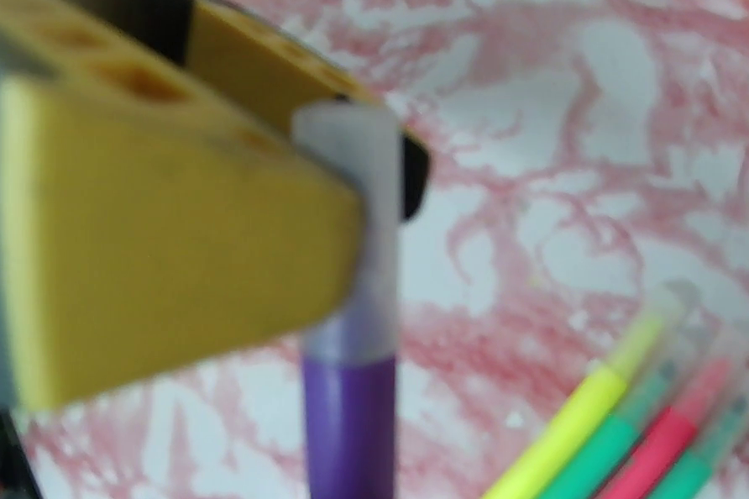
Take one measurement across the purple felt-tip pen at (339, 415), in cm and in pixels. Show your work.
Actual span ~ 1.3 cm
Edges: (306, 415), (395, 415)
Span in pixels = 395 - 306 = 89 px
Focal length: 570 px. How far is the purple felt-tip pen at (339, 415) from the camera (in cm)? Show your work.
Distance = focal length * actual span / span in pixels = 570 * 1.3 / 89 = 8.3 cm
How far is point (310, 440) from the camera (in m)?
0.081
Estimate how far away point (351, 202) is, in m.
0.070
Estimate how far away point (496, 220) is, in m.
0.230
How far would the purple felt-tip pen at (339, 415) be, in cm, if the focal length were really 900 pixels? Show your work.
Distance = focal length * actual span / span in pixels = 900 * 1.3 / 89 = 13.1 cm
